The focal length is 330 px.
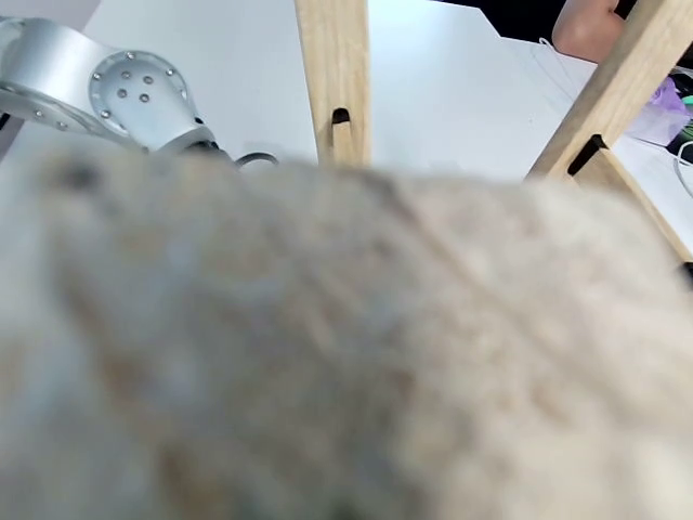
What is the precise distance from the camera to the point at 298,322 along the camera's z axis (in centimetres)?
7.7

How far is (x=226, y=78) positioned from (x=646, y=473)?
1.619 ft

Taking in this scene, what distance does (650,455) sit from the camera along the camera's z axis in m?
0.07

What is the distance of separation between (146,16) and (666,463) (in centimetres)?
66.6

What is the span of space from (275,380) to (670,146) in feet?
2.24

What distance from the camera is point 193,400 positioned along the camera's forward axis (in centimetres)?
6.2

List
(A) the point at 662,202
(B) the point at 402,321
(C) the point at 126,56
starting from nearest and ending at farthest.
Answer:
(B) the point at 402,321 → (C) the point at 126,56 → (A) the point at 662,202

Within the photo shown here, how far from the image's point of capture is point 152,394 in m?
0.06

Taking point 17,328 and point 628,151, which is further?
point 628,151

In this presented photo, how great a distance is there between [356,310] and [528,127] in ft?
1.60

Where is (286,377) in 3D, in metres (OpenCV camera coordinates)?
(-0.013, 0.021, 0.068)

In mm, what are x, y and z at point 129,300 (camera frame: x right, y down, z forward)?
(-50, 6, 75)

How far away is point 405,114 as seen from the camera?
0.42m

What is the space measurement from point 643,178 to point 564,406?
0.51m

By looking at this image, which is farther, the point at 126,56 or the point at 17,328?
the point at 126,56

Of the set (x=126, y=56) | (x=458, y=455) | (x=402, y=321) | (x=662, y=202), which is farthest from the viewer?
(x=662, y=202)

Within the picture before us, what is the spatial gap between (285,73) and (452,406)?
47.6cm

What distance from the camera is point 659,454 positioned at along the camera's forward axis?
7.1 centimetres

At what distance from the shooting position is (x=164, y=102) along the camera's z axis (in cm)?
20.6

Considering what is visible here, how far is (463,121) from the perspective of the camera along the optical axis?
17.02 inches

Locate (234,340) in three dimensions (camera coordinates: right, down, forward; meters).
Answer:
(-0.025, 0.014, 0.071)

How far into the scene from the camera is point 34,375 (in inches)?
2.50

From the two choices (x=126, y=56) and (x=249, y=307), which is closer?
(x=249, y=307)
